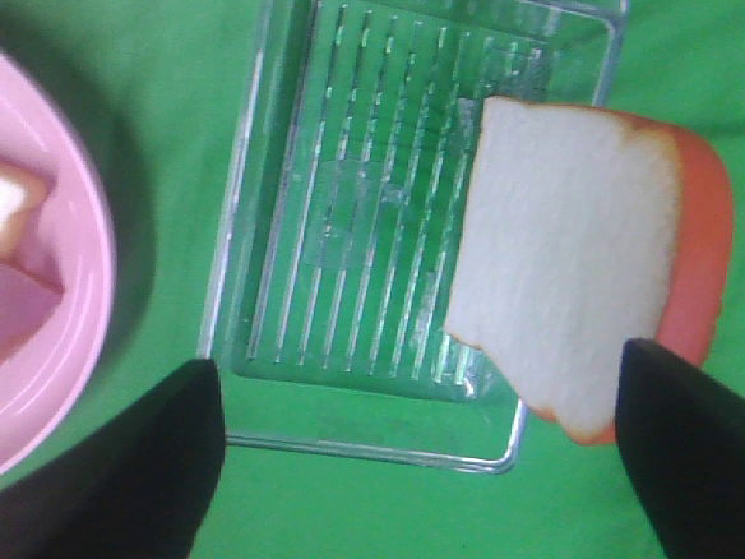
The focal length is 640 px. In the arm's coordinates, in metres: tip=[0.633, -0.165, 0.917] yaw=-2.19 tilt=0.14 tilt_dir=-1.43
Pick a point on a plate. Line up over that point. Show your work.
Plate: pixel (66, 246)
Going straight down, the gripper lands at: (360, 195)
Offset right in the image ≈ -0.123 m
Offset up in the image ≈ -0.018 m
Image right, in the arm's axes = (cos(yaw), sin(yaw)) = (cos(-2.19), sin(-2.19)) = (-0.580, -0.814)
Image up, in the arm's axes = (-sin(yaw), cos(yaw)) = (0.814, -0.580)
Move = offset right × image right + offset up × image up = -0.123 × (-0.580, -0.814) + (-0.018) × (0.814, -0.580) = (0.057, 0.111) m
Goal = tip + move = (0.633, -0.165) + (0.057, 0.111) = (0.690, -0.054) m
Distance to move = √(0.057² + 0.111²) = 0.125 m
Lined up already (within 0.02 m)? 0.125 ≥ 0.02, so no
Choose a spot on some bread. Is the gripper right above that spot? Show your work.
Bread: pixel (596, 243)
Going straight down, the gripper lands at: (360, 195)
Offset right in the image ≈ 0.066 m
Offset up in the image ≈ 0.008 m (measured parallel to the ground, though from here the point appears below the landing spot)
Image right, in the arm's axes = (cos(yaw), sin(yaw)) = (cos(-2.19), sin(-2.19)) = (-0.580, -0.814)
Image up, in the arm's axes = (-sin(yaw), cos(yaw)) = (0.814, -0.580)
Move = offset right × image right + offset up × image up = 0.066 × (-0.580, -0.814) + 0.008 × (0.814, -0.580) = (-0.032, -0.058) m
Goal = tip + move = (0.633, -0.165) + (-0.032, -0.058) = (0.601, -0.223) m
Distance to move = √((-0.032)² + (-0.058)²) = 0.066 m
Lined up (within 0.02 m)? 0.066 ≥ 0.02, so no
